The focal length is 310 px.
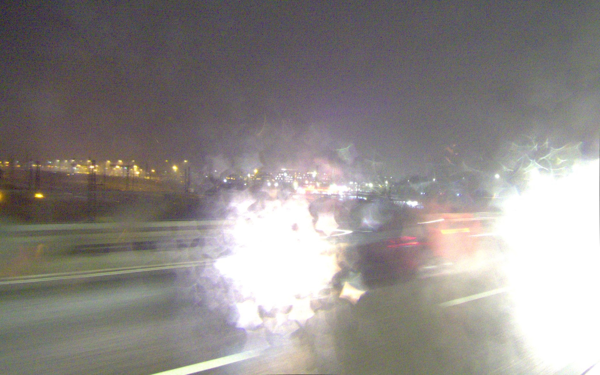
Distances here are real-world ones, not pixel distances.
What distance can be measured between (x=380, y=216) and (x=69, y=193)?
8.00 m

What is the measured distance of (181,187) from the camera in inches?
367

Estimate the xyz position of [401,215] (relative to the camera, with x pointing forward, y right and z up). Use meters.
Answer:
(5.63, 1.81, -0.45)

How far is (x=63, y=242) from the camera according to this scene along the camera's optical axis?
6515mm

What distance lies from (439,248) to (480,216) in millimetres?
8077

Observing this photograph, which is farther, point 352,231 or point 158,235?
point 158,235

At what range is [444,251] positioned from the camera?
221 inches

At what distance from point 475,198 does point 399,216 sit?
50.1 ft

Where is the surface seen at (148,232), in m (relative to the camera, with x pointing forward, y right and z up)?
(6.23, -3.11, -0.84)

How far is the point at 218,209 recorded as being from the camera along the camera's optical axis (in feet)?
32.3

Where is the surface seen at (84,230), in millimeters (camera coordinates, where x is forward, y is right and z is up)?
(5714, -4052, -720)

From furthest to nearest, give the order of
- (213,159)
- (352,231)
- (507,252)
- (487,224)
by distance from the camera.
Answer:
(213,159) → (487,224) → (507,252) → (352,231)

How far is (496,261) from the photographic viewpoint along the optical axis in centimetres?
679

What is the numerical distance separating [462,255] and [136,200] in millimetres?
8411

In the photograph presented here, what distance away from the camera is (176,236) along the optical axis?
286 inches

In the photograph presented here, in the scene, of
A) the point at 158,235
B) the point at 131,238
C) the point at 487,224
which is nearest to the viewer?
the point at 158,235

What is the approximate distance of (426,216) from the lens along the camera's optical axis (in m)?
5.99

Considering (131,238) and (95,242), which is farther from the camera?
(131,238)

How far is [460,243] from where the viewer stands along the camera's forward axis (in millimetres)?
5877

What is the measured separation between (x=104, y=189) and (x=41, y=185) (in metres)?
1.36

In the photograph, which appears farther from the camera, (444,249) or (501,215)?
(501,215)

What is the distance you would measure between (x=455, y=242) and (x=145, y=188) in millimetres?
7981

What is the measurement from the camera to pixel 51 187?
25.7ft
